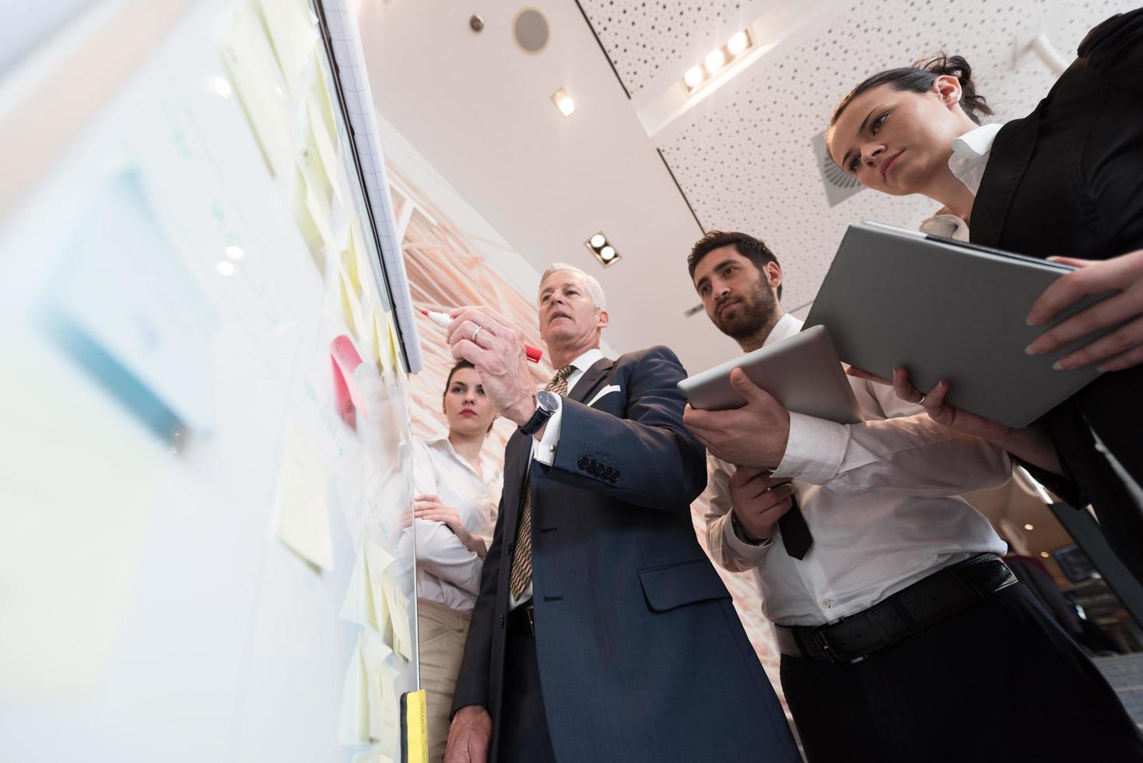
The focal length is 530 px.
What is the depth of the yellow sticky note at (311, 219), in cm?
43.9
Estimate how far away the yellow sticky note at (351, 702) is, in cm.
38.3
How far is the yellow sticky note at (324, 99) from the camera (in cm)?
52.1
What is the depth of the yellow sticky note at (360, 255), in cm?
62.1
